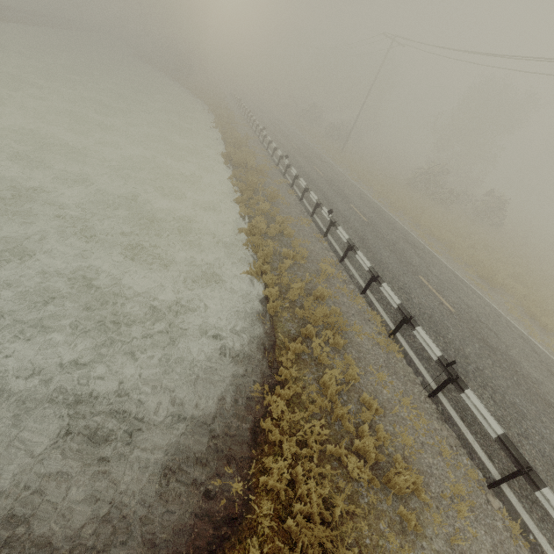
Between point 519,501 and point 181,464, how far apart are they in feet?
22.3

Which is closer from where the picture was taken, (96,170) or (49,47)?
(96,170)

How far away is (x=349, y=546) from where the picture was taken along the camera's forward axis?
452cm

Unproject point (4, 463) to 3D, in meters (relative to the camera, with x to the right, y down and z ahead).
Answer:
(-4.07, 2.79, 4.23)

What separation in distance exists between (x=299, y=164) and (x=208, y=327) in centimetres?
1867

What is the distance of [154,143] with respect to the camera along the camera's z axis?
18.1 meters

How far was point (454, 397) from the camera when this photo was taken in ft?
24.5

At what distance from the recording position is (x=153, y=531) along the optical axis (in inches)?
161

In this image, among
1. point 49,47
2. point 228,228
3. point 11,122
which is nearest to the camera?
point 228,228

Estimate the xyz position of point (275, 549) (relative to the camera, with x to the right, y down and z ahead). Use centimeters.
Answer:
(-3, 414, 428)

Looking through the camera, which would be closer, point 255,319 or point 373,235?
point 255,319

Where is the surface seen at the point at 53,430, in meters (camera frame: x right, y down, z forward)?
(-3.74, 2.57, 4.71)

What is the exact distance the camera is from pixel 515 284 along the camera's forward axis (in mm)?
16074

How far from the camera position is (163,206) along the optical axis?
39.9ft

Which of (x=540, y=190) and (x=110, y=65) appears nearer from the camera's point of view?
(x=110, y=65)

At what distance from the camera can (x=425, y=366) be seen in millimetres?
8116

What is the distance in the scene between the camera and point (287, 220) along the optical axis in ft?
44.6

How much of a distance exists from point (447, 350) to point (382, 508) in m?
5.60

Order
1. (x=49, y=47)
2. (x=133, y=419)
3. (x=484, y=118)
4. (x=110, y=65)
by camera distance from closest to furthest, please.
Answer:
(x=133, y=419) → (x=49, y=47) → (x=110, y=65) → (x=484, y=118)
